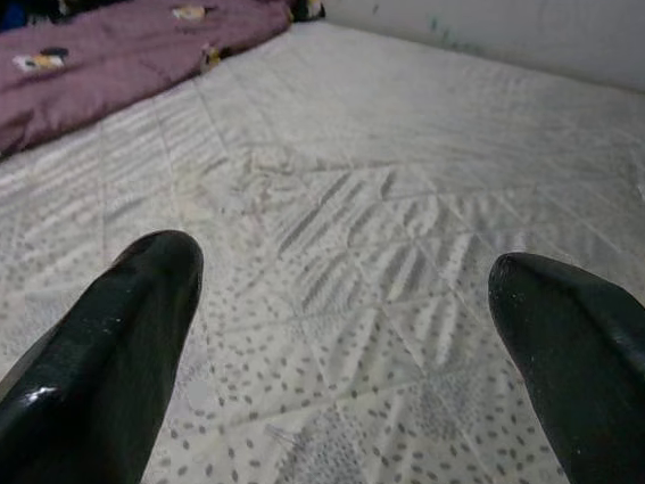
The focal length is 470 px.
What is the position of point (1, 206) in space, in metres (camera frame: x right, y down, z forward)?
(-0.420, -0.046, 0.600)

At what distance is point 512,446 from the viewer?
1.342 feet

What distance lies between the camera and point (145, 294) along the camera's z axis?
72mm

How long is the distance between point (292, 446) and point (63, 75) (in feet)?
2.737

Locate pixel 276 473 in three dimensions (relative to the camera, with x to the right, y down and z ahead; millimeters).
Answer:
(-37, 185, 372)

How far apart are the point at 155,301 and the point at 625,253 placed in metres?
0.739

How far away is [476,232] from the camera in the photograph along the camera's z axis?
65.4cm

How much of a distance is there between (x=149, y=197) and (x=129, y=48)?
560mm

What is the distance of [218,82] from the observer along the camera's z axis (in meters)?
0.987

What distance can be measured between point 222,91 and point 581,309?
0.968m

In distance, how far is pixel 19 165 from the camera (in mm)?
677

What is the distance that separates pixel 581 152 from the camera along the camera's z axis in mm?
899

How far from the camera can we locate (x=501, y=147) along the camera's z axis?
2.871 ft

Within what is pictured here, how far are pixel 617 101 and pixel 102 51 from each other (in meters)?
1.211

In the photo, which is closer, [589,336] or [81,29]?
[589,336]

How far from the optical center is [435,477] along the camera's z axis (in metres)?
0.381

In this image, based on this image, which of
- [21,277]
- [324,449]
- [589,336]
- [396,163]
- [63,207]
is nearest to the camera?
[589,336]

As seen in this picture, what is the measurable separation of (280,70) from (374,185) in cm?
51.0

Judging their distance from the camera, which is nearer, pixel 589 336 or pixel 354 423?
pixel 589 336

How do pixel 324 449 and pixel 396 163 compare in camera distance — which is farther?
pixel 396 163

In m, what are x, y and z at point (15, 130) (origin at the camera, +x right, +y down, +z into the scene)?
(-0.470, -0.171, 0.699)

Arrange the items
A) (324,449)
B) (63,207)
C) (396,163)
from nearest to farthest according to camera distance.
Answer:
(324,449) < (63,207) < (396,163)

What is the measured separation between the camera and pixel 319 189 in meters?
0.701
